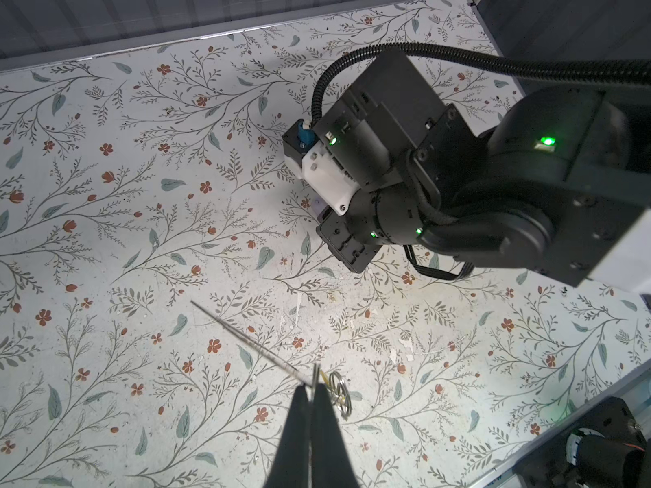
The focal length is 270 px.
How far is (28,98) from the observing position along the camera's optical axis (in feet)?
1.15

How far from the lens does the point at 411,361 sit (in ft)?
1.25

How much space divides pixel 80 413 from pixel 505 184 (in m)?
0.44

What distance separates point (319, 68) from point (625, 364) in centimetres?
65.3

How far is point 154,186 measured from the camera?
361 mm

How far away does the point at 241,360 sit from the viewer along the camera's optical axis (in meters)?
0.34

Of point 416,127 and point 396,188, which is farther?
point 396,188

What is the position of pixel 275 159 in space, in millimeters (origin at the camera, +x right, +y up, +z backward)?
(-76, 119, -408)

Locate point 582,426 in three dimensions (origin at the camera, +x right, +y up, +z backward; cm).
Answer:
(35.4, -23.7, -40.2)

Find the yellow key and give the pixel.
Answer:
(332,382)

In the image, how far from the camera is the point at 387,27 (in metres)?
0.52

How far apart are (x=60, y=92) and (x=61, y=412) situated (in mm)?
392

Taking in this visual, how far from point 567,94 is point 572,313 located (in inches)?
17.10

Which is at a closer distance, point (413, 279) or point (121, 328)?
point (121, 328)

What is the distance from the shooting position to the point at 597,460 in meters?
0.36

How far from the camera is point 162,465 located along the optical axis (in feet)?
0.96

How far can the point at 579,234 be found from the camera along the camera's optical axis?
0.13 m

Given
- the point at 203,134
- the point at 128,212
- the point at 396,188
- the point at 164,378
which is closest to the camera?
the point at 396,188
